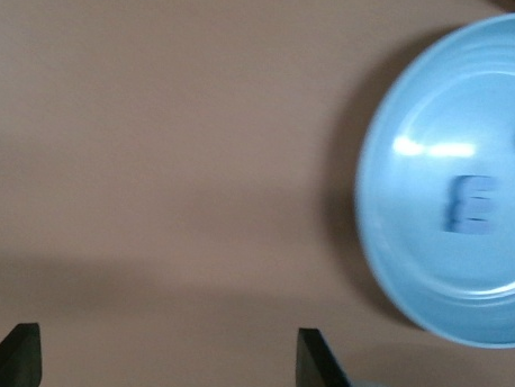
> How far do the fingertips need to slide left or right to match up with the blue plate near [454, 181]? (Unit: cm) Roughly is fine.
right by 17 cm
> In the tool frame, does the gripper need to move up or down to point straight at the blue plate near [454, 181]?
up
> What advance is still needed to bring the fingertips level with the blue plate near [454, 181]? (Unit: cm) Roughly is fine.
11 cm
